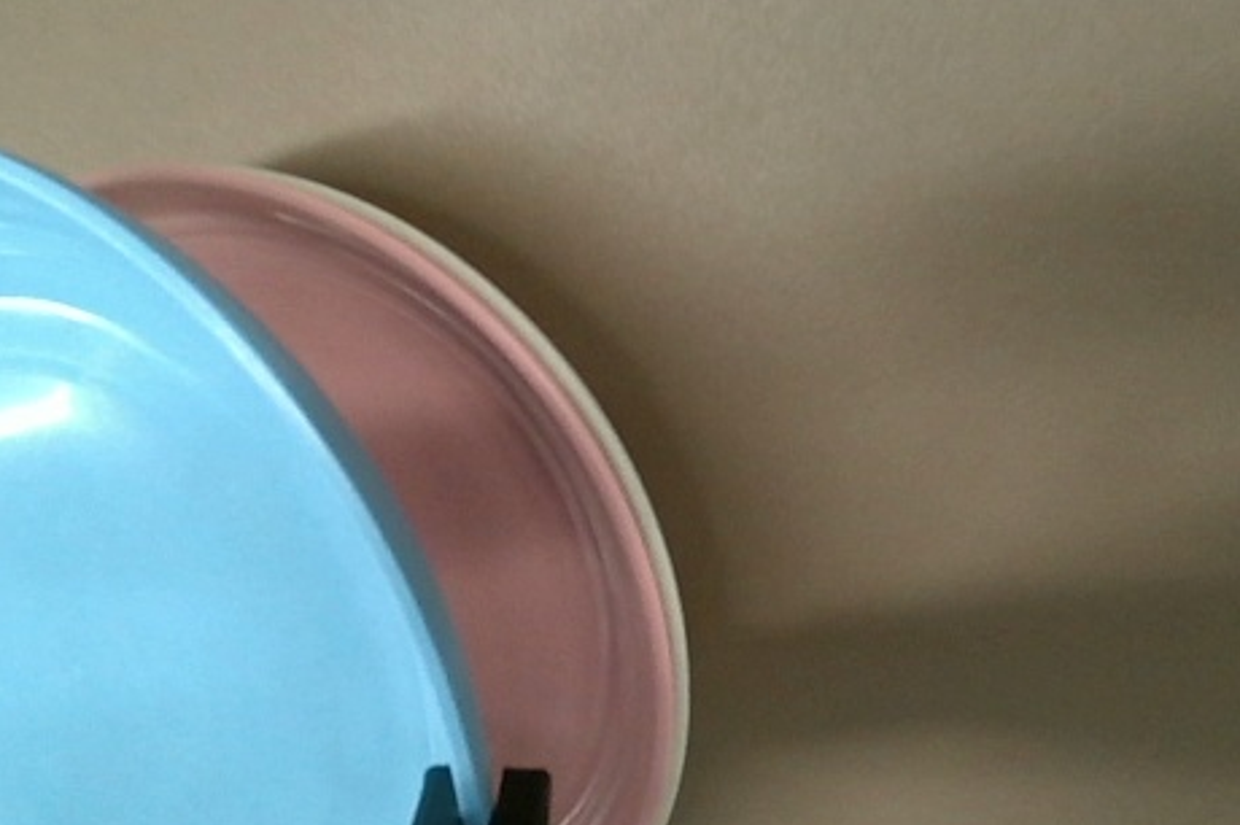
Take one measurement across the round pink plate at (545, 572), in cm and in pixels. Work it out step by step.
Actual size ≈ 15.1 cm
Edge pixels: (257, 171), (678, 781)
Size in pixels = √((678 - 257)² + (781 - 171)²) = 741 px
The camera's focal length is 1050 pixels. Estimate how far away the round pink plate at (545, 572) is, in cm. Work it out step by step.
Distance = focal length × actual size / size in pixels = 1050 × 15.1 / 741 = 21.4 cm
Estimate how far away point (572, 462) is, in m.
0.208
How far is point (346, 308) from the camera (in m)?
0.218
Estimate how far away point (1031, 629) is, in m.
0.200
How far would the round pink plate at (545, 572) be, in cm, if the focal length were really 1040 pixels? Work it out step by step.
Distance = focal length × actual size / size in pixels = 1040 × 15.1 / 741 = 21.2 cm
